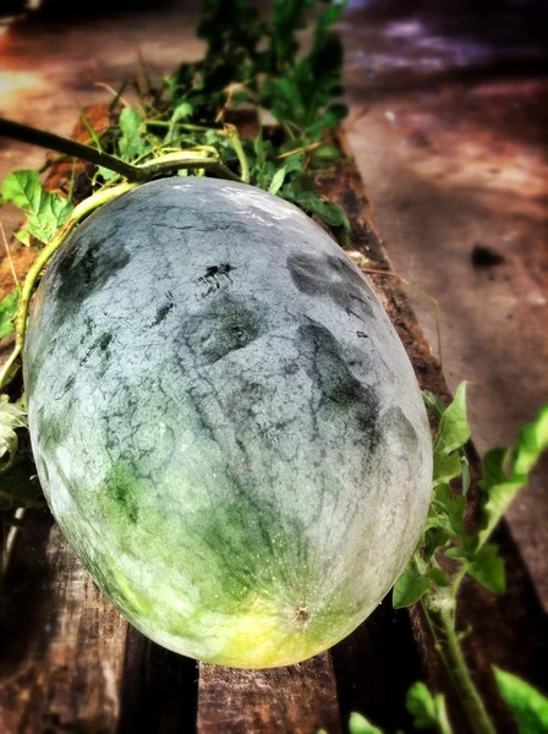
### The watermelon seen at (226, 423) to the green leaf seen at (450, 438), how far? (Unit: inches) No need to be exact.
6

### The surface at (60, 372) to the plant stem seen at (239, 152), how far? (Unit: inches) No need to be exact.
13

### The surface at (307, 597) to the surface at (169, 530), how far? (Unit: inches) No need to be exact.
3

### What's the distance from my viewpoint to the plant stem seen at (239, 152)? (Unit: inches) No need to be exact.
30

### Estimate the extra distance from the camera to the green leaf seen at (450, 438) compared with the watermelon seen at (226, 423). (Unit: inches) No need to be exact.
4

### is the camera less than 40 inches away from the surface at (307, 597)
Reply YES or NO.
YES

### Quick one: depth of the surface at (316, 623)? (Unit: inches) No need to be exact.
18

